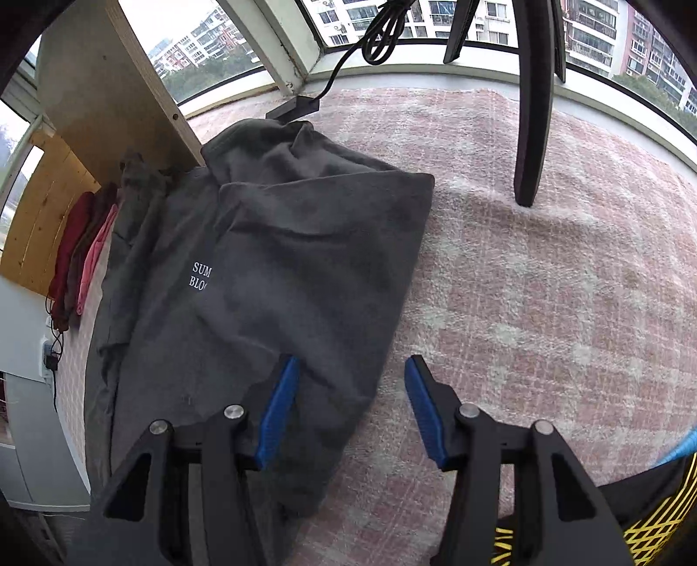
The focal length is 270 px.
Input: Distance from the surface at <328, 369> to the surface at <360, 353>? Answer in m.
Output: 0.017 meters
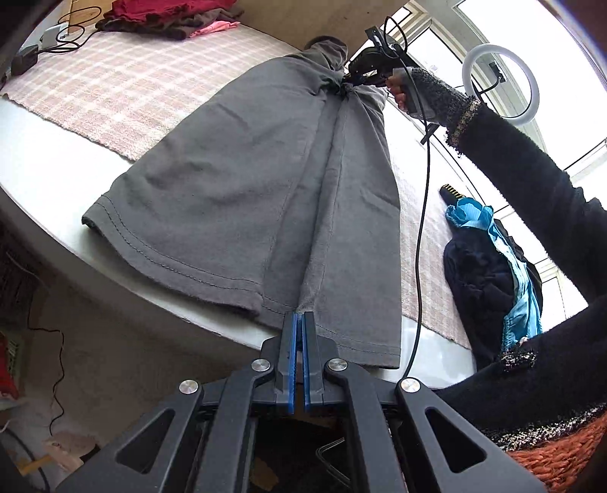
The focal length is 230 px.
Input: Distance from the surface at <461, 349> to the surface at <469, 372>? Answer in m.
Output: 0.058 meters
